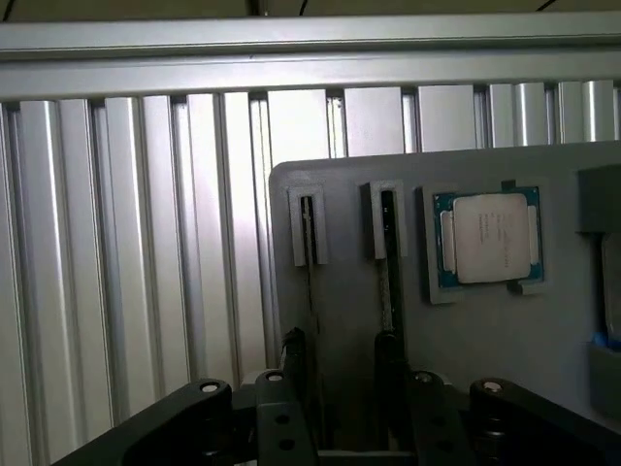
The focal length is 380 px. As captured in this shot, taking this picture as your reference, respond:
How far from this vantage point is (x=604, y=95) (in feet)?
0.685

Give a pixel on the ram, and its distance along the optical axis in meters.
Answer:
(385,292), 0.189 meters

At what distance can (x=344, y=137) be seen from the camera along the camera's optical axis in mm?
200

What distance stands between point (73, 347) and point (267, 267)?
106 mm

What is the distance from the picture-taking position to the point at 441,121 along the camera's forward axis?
20.2cm

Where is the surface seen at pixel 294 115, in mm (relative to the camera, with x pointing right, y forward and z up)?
(-8, 197, 63)

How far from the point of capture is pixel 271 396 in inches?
3.81

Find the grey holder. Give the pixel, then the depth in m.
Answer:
(543, 350), 0.199 m

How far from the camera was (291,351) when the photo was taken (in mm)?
134

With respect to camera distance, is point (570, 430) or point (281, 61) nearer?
point (570, 430)

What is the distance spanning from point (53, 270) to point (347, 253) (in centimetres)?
14.8

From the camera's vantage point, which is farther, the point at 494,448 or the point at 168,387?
the point at 168,387

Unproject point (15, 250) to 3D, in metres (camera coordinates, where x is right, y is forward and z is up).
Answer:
(-0.147, 0.188, -0.007)

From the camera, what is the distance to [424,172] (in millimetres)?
193

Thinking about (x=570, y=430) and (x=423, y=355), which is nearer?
(x=570, y=430)

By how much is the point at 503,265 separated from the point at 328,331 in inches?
3.55

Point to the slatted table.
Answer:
(117, 273)

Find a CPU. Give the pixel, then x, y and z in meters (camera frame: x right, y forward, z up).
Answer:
(485,238), at (0.084, 0.181, 0.000)

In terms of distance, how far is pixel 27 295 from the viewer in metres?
0.190

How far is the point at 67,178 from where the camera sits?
0.191 m

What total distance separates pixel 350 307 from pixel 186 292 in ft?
0.278
